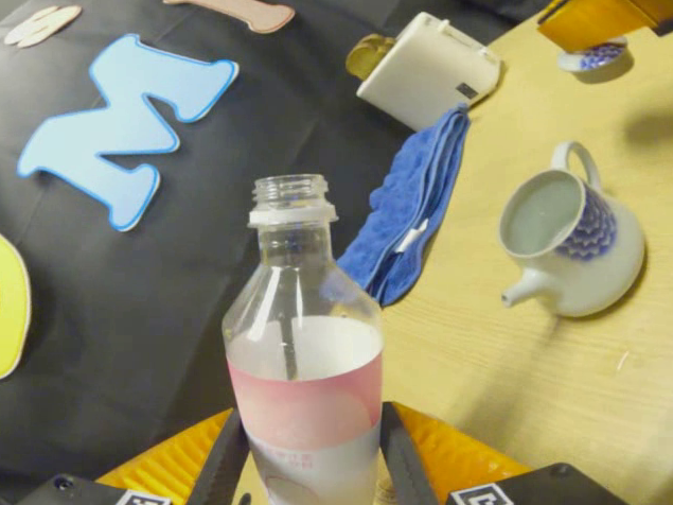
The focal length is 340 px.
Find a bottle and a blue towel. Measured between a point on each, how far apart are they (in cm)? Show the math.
Bottle: at (304, 318), depth ≈ 10.2 cm
Blue towel: at (393, 220), depth ≈ 46.8 cm
Difference across the image ≈ 15.5 cm
Depth difference = 46.8 - 10.2 = 36.6 cm
Distance = √(difference across the image² + depth difference²) = √(15.5² + 36.6²) = 39.7 cm
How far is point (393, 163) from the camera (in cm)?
51.9
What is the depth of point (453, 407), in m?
0.21
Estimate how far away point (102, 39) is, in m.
0.42
